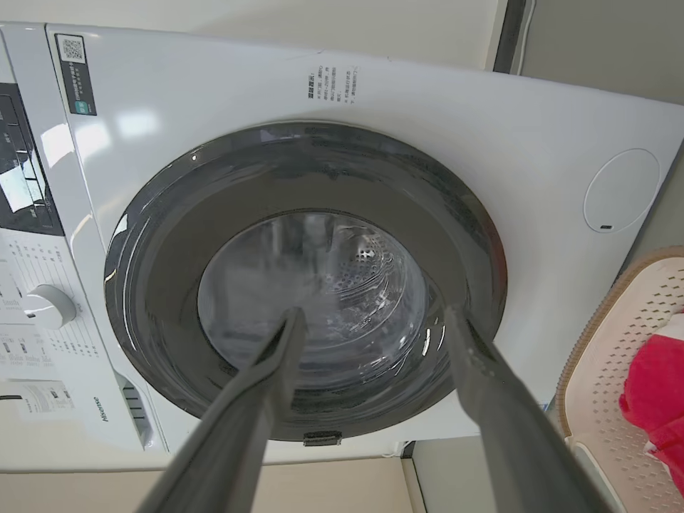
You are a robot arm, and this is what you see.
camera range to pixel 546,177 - 15.7 in
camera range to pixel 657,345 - 14.4 in
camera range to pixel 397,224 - 14.9 in
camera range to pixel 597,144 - 15.0 in
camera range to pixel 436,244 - 15.4 in
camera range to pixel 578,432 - 16.6 in
